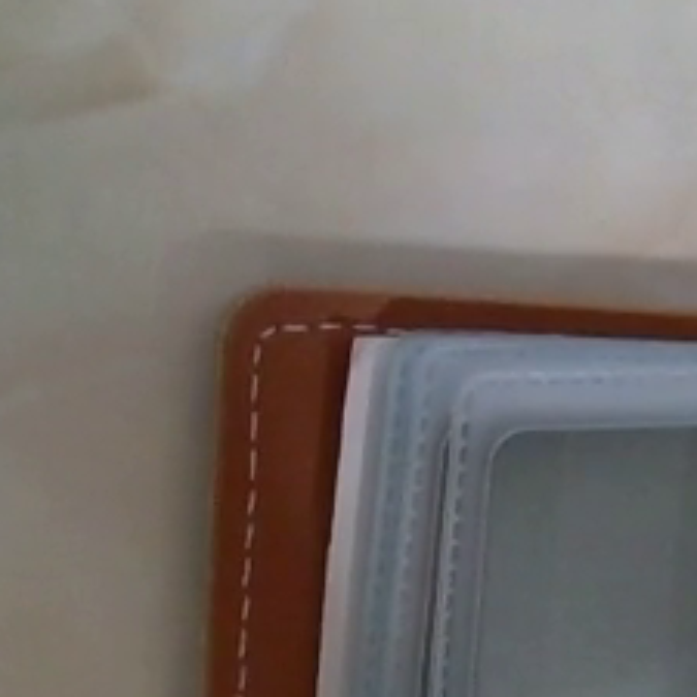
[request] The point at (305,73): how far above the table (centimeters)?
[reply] Its height is 0.0 cm.
